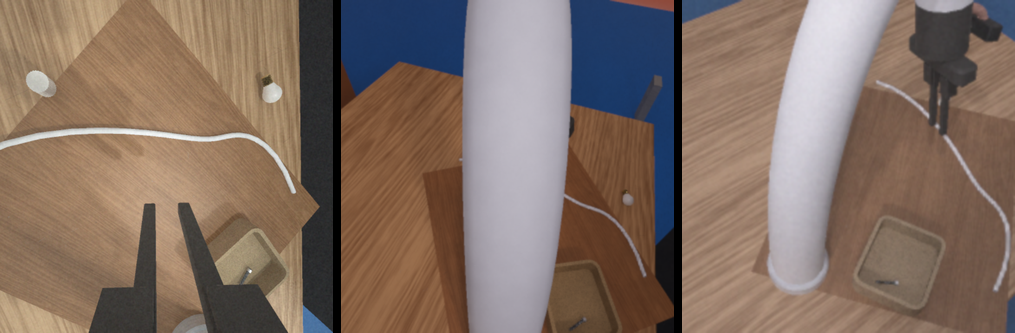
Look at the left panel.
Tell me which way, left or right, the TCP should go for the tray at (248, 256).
right
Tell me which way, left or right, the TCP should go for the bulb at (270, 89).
right
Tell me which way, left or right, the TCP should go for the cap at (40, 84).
left
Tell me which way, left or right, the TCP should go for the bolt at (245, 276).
right
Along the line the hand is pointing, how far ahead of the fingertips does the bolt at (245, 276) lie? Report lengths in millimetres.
109 mm
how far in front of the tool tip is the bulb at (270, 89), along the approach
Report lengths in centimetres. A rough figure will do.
12 cm
